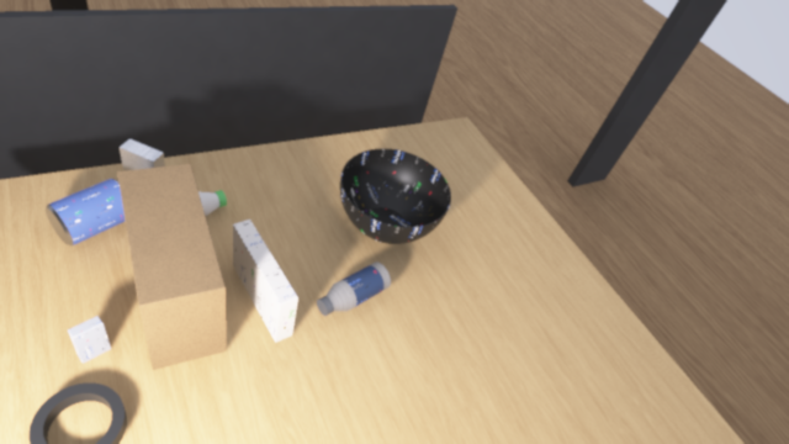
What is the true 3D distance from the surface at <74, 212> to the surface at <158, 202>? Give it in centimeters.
18 cm
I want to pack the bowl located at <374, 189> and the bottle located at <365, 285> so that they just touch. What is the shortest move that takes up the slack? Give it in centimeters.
4 cm
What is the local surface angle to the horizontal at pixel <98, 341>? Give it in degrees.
90 degrees
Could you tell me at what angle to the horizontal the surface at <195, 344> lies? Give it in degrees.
90 degrees
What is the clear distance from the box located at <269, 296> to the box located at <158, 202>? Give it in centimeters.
5 cm
